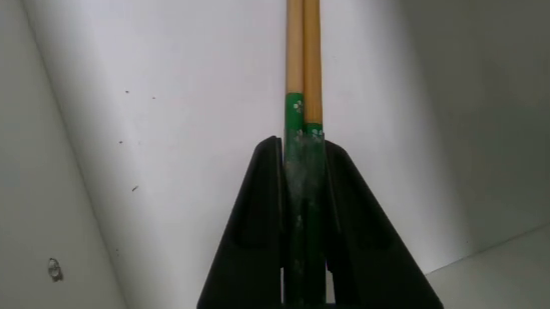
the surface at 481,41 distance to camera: 24.9 centimetres.
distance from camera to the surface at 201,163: 20.9 centimetres.
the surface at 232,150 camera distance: 21.3 centimetres.
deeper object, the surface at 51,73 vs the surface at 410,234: The surface at 410,234.
